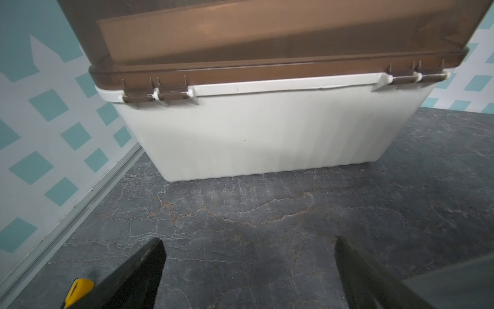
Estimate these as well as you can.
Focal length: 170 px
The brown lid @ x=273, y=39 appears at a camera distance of 124 mm.
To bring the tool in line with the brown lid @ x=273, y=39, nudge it right.
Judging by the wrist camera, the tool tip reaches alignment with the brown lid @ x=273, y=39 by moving up.
